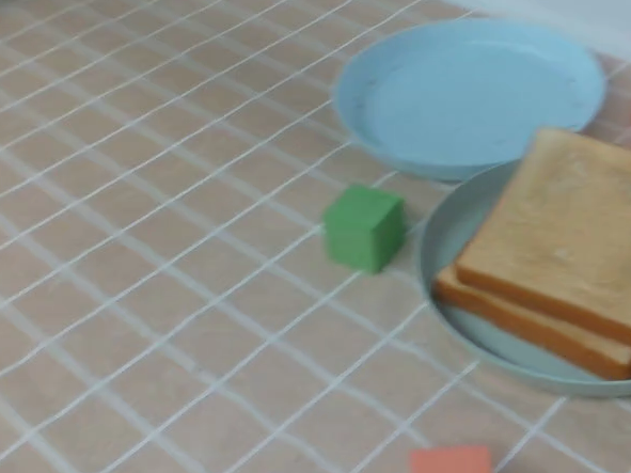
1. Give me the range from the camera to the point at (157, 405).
About 502 millimeters
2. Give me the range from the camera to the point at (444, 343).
About 509 millimeters
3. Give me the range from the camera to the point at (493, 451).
About 453 millimeters
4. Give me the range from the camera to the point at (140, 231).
About 613 millimeters
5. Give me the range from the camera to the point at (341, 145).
About 658 millimeters
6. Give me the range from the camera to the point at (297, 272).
About 566 millimeters
